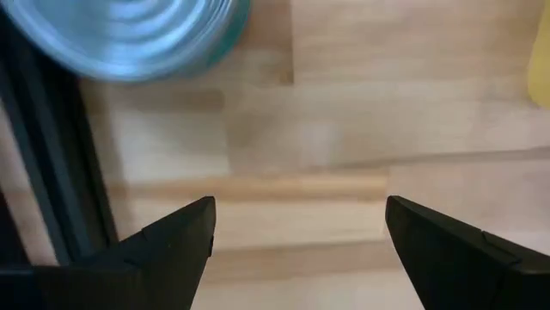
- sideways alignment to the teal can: left by 6.0 cm
